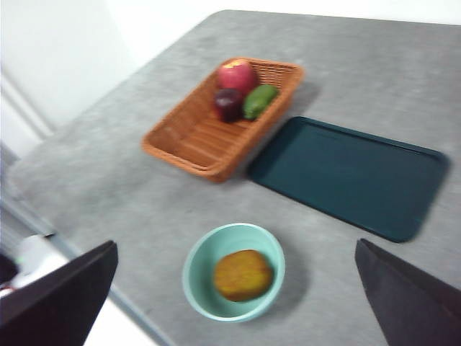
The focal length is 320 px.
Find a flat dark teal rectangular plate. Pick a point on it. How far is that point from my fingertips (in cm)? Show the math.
Where the fingertips would meet: pixel (238, 250), depth ≈ 12.3 cm
Flat dark teal rectangular plate: pixel (349, 175), depth ≈ 48.6 cm
Ahead = object depth − fingertip depth = 48.6 − 12.3 = 36.3 cm
Right of the fingertips ≈ 16.8 cm
Down from the fingertips ≈ -2.4 cm
Straight-line distance = √(ahead² + right² + down²) = √(36.3² + 16.8² + (-2.4)²) = 40.1 cm
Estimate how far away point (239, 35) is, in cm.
87.7
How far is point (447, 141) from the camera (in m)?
0.485
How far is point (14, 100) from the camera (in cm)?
126.8
